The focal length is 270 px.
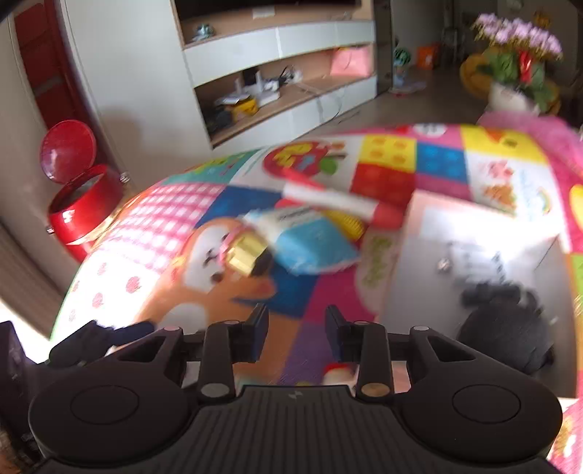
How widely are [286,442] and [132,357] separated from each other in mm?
53

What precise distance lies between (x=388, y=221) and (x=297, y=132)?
147.5 centimetres

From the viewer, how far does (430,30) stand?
9.928ft

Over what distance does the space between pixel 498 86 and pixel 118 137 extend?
5.169 feet

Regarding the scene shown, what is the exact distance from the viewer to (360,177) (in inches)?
16.00

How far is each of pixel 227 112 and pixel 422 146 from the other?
1174mm

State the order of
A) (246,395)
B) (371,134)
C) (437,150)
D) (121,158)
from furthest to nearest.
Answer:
1. (121,158)
2. (371,134)
3. (437,150)
4. (246,395)

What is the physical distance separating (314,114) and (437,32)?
4.179 m

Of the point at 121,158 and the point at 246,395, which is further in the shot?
the point at 121,158

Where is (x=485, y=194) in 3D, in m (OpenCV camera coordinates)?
(0.311, -0.083, 0.358)

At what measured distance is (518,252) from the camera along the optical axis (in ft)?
0.803

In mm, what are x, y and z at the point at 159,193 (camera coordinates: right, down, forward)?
(-264, -100, 476)

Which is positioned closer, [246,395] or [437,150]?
[246,395]

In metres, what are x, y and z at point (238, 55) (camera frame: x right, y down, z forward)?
(-0.280, -0.943, 1.091)

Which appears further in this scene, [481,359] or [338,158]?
[338,158]

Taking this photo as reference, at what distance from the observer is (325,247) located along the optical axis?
275mm

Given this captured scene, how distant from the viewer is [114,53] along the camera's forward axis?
0.657 m

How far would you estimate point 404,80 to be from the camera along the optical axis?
2.455 meters

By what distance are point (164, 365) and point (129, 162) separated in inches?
46.34

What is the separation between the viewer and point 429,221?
283 mm

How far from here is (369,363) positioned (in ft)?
0.222

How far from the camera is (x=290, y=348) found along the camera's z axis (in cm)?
24.5

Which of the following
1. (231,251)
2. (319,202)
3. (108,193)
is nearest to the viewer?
(231,251)
